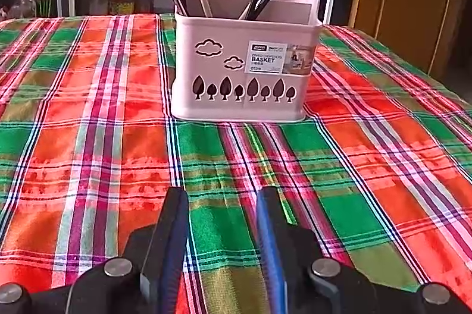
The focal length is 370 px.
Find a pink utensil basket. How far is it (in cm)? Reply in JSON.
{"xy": [237, 69], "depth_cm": 36.7}
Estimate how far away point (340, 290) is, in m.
0.070
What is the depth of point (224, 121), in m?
0.389
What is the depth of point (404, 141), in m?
0.378
